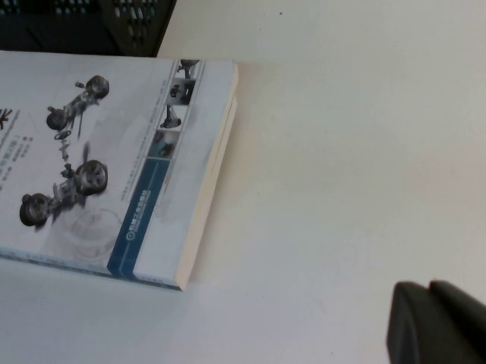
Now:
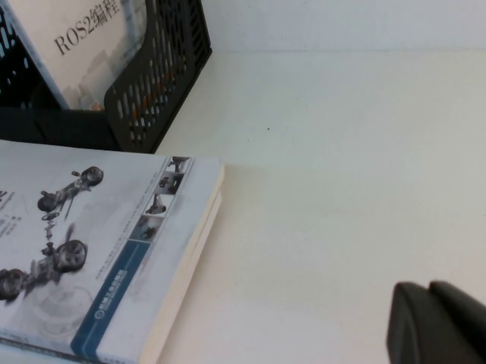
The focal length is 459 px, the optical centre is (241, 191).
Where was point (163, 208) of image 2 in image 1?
[178, 121]
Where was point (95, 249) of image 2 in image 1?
[115, 170]
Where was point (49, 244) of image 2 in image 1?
[67, 166]
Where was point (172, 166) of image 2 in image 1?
[182, 71]
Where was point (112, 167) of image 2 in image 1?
[117, 76]
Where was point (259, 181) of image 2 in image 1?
[274, 79]
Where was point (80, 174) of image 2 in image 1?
[84, 86]
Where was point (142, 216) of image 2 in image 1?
[157, 131]
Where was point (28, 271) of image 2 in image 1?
[51, 195]
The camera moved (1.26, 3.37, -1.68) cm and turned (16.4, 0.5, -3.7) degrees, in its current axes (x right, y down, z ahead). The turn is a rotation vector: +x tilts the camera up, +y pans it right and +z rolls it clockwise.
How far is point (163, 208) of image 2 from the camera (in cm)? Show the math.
Match in image 1: (178, 121)
Lens distortion: small
With the camera's turn undone = (178, 121) rotated by (-16.4, -0.5, 3.7) degrees = (175, 249)
Shift in y = 249 - 208 = 41 px
Pixels from centre = 249 - 191 = 58 px
Depth = (focal length * move down - pixels from centre * move ahead) / shift = (459 * 3.37 - 58 * (-1.68)) / 41 = (1546.83 - (-97.44)) / 41 = 1644.27 / 41 = 40.1 cm
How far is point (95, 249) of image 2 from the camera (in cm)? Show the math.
Match in image 1: (115, 170)
Lens distortion: small
With the camera's turn undone = (115, 170) rotated by (-16.4, -0.5, 3.7) degrees = (105, 295)
Shift in y = 295 - 249 = 46 px
Pixels from centre = 295 - 191 = 104 px
Depth = (focal length * move down - pixels from centre * move ahead) / shift = (459 * 3.37 - 104 * (-1.68)) / 46 = (1546.83 - (-174.72)) / 46 = 1721.55 / 46 = 37.4 cm
